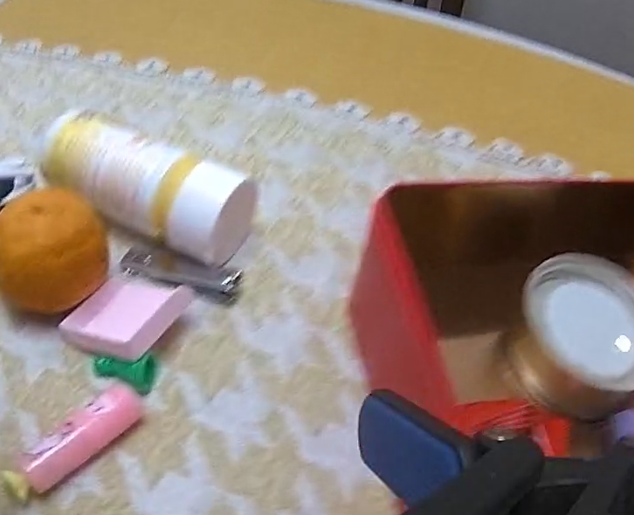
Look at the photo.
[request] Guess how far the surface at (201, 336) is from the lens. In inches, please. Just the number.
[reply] 10.8
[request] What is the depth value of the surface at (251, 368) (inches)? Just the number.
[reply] 10.5
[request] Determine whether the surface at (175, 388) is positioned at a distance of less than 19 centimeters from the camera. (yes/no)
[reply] no
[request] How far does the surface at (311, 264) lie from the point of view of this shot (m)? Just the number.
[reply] 0.313
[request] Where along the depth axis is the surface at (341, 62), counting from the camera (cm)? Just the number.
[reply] 45.6
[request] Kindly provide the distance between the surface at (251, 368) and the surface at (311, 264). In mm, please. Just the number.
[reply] 68
